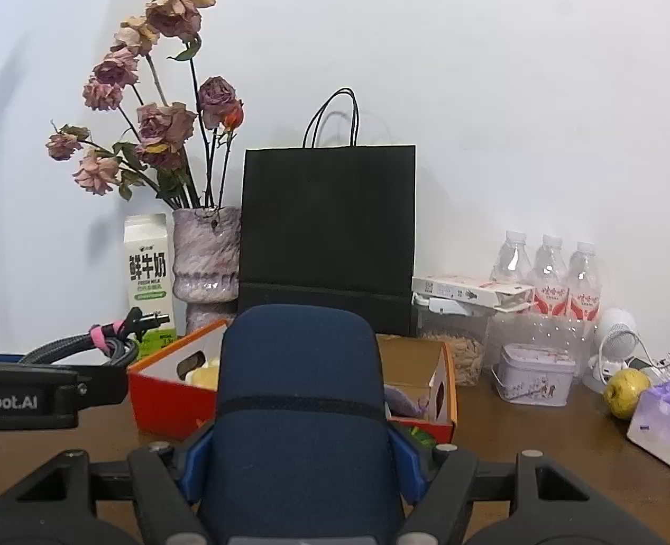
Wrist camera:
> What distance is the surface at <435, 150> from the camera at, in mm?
588 mm
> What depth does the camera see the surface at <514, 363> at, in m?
0.468 m
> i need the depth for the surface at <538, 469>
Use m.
0.074 m
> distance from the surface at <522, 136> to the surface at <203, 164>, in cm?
52.8 cm
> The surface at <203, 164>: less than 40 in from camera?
Yes
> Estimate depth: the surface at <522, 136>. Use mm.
551 mm
